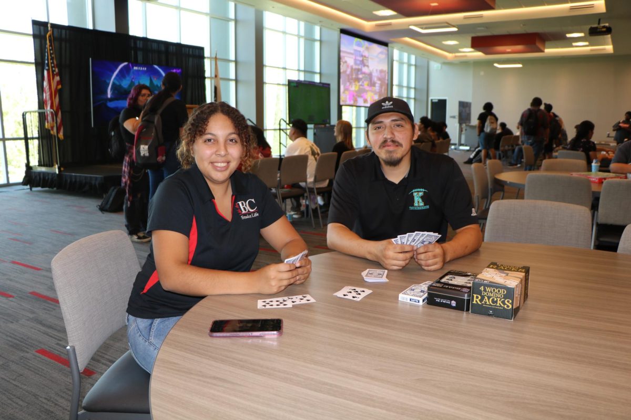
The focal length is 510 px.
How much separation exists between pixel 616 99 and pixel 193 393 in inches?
823

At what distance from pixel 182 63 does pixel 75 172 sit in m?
3.57

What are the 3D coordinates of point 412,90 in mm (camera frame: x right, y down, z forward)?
(3904, -4814, 20656)

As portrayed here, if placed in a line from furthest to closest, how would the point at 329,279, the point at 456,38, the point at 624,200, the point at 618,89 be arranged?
the point at 618,89 → the point at 456,38 → the point at 624,200 → the point at 329,279

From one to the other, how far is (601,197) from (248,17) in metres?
9.63

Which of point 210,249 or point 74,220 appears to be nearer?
point 210,249

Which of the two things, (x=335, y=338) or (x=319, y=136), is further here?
(x=319, y=136)

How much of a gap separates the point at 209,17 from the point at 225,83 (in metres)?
1.48

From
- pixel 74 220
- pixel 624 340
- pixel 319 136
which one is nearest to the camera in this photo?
pixel 624 340

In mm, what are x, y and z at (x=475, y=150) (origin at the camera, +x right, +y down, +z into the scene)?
(4369, -1614, 14008)

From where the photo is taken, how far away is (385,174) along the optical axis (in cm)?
234

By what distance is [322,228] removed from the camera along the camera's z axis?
6.10 metres

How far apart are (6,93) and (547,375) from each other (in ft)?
32.2

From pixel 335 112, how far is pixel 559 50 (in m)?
8.29

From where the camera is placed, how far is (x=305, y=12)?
11047 mm

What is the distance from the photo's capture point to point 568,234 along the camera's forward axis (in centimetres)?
236

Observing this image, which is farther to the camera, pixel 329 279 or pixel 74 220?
pixel 74 220

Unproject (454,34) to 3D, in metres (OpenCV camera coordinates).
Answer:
(3.68, -4.66, 13.59)

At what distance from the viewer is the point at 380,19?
12680 mm

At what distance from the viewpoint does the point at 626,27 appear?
1191cm

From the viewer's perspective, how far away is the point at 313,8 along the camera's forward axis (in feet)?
36.7

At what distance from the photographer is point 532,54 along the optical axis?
17688mm

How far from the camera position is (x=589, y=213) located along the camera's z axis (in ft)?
7.66
